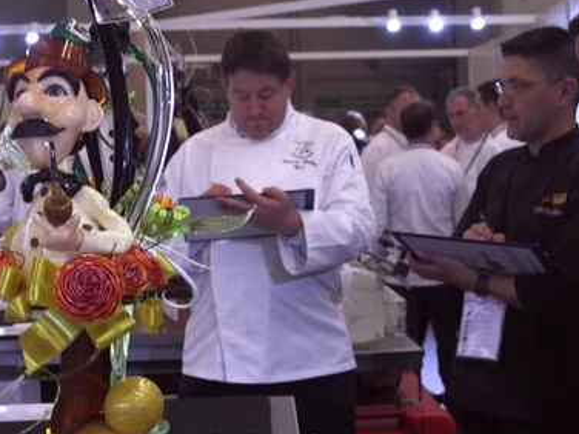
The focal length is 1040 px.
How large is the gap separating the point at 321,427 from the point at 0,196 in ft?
8.65

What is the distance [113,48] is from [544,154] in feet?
4.20

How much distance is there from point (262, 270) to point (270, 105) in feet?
1.17

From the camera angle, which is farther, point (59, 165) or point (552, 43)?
point (552, 43)

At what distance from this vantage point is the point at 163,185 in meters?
2.42

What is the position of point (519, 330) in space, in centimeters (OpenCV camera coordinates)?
(48, 24, 214)

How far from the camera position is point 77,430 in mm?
1044

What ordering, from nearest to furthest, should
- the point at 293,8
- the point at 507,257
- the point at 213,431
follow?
the point at 213,431
the point at 507,257
the point at 293,8

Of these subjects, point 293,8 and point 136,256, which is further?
point 293,8

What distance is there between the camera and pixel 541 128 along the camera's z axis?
219 cm

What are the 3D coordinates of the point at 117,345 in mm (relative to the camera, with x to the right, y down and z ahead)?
(-179, 134, 1092)

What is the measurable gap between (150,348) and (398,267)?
688mm

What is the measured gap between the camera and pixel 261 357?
221 centimetres

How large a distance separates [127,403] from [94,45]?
1.30 feet

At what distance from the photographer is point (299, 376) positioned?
2225 mm

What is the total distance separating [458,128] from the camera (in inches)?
232

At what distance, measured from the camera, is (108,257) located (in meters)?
1.03

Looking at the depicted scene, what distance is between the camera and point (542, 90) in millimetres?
2183

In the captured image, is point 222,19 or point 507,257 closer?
point 507,257

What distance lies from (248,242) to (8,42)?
10.1 metres

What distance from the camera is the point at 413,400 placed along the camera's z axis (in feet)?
9.74

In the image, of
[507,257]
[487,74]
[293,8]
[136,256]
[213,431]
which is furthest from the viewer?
[487,74]

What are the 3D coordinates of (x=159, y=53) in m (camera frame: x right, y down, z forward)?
(-0.15, -0.18, 1.18)
